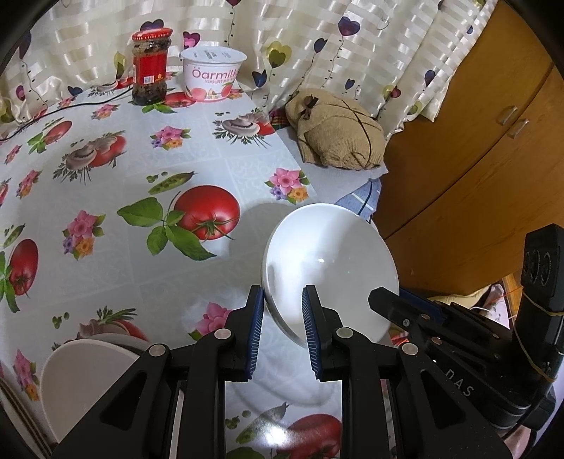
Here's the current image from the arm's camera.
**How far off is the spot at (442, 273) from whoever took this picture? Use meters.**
0.70 m

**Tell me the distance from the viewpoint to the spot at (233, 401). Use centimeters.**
13 cm

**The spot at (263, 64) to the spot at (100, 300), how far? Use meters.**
0.48 m

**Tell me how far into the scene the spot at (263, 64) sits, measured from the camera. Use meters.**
0.35 m

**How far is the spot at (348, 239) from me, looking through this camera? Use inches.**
7 in

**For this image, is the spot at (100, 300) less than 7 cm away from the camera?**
no

